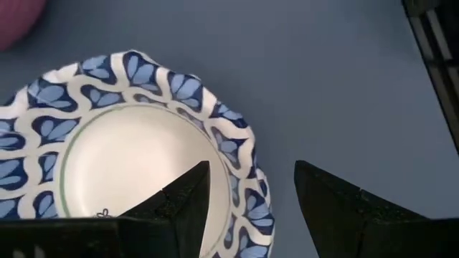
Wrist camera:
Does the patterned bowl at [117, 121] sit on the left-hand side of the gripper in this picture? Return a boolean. True
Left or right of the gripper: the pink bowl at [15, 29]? Left
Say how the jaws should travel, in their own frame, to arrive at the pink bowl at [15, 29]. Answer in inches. 6.4 inches to the left, then 2.6 inches up, then 3.1 inches forward
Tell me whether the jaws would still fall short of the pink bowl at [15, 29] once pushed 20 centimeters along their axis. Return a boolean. False
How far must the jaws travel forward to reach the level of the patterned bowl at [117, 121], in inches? 2.9 inches
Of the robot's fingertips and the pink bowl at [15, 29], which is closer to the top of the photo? The pink bowl at [15, 29]
